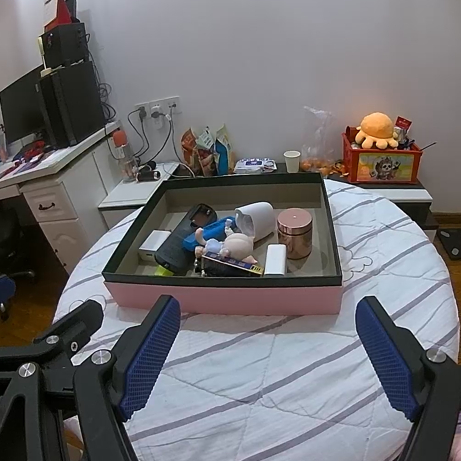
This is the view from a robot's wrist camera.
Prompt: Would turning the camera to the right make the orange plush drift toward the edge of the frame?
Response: no

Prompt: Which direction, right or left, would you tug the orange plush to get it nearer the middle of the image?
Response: left

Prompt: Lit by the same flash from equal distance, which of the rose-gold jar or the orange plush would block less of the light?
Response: the rose-gold jar

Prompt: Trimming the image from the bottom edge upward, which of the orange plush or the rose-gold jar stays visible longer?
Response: the orange plush

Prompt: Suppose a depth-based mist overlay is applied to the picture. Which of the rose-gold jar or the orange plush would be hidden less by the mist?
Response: the rose-gold jar

